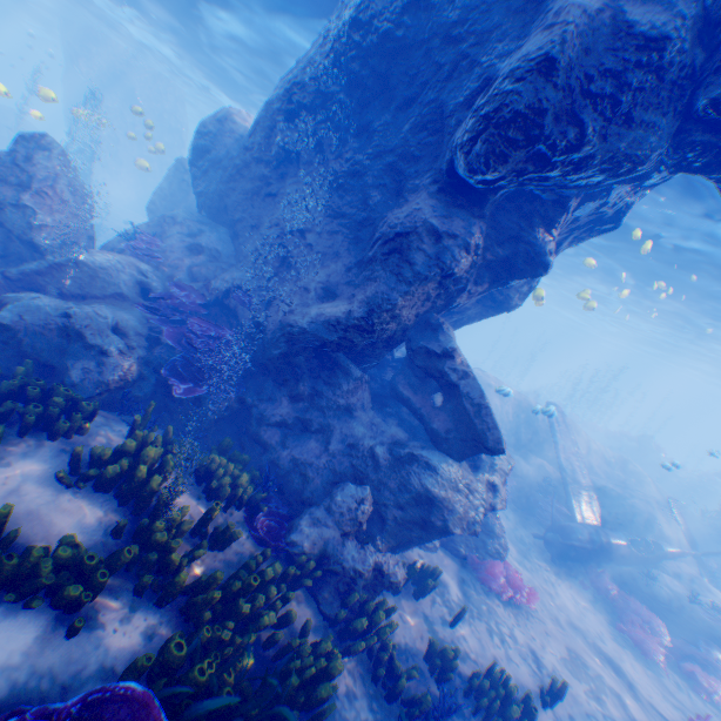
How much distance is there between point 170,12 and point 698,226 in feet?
87.8

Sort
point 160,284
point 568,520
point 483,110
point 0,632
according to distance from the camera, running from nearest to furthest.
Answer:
point 0,632 < point 483,110 < point 160,284 < point 568,520

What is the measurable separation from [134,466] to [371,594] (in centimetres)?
450

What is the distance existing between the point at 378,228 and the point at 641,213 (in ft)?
44.4

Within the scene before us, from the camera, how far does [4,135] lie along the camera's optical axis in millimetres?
30853

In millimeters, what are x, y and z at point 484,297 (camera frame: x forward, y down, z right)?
(10839, -1831, 3614)

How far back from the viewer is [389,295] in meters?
7.47

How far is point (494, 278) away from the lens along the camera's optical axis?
8659 mm

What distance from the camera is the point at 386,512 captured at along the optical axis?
774cm

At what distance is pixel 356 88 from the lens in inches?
345

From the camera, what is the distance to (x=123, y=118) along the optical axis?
1336 inches

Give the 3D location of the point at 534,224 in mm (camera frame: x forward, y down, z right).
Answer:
(7867, -2878, 3706)

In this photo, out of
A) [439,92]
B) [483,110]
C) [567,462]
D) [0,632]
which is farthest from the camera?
[567,462]

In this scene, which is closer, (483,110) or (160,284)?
(483,110)

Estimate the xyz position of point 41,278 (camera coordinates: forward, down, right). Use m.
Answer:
(8.69, -1.87, -7.28)

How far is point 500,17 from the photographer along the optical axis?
649cm

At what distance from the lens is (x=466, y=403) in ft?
25.4

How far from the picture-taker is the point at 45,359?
6867 mm

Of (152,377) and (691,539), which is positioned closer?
(152,377)

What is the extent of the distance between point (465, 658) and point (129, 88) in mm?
45954

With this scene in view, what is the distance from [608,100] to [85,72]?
42.7 meters

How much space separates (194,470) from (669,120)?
978 cm

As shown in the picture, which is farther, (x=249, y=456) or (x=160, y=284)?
(x=160, y=284)
